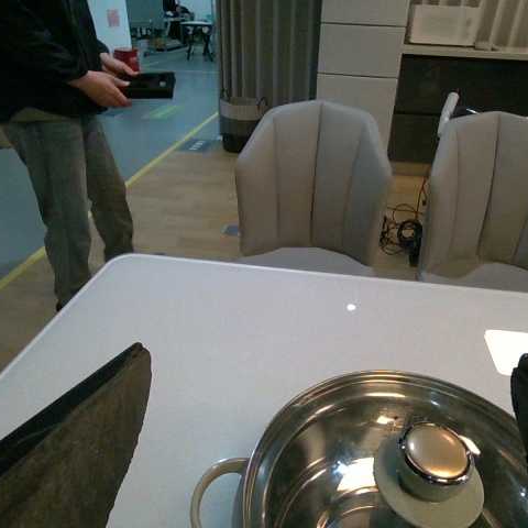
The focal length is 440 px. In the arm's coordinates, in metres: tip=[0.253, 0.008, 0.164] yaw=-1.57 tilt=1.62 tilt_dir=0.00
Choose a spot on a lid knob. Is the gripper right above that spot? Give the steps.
Lid knob: pixel (433, 460)
Going straight down, the gripper lands: below the picture
Offset right in the picture ~ 0.085 m
Offset up in the picture ~ 0.102 m
Picture right, in the arm's axes = (cos(yaw), sin(yaw)) = (cos(-1.57), sin(-1.57)) = (0.001, -1.000)
Picture up, in the arm's axes = (-sin(yaw), cos(yaw)) = (1.000, 0.001)
Move = offset right * picture right + offset up * picture up = 0.085 * (0.001, -1.000) + 0.102 * (1.000, 0.001) = (0.102, -0.085) m
New position = tip + move = (0.253, 0.008) + (0.102, -0.085) = (0.355, -0.077) m
Distance to move = sqrt(0.102**2 + (-0.085)**2) = 0.133 m
Lined up (within 0.02 m)? 0.133 >= 0.02, so no
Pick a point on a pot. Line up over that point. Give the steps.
Pot: pixel (301, 463)
Going straight down, the gripper lands: below the picture
Offset right in the picture ~ 0.010 m
Offset up in the picture ~ 0.168 m
Picture right, in the arm's axes = (cos(yaw), sin(yaw)) = (cos(-1.57), sin(-1.57)) = (0.001, -1.000)
Picture up, in the arm's axes = (-sin(yaw), cos(yaw)) = (1.000, 0.001)
Move = offset right * picture right + offset up * picture up = 0.010 * (0.001, -1.000) + 0.168 * (1.000, 0.001) = (0.168, -0.010) m
New position = tip + move = (0.253, 0.008) + (0.168, -0.010) = (0.421, -0.002) m
Distance to move = sqrt(0.168**2 + (-0.010)**2) = 0.168 m
Lined up before moving (within 0.02 m)? 0.168 >= 0.02, so no
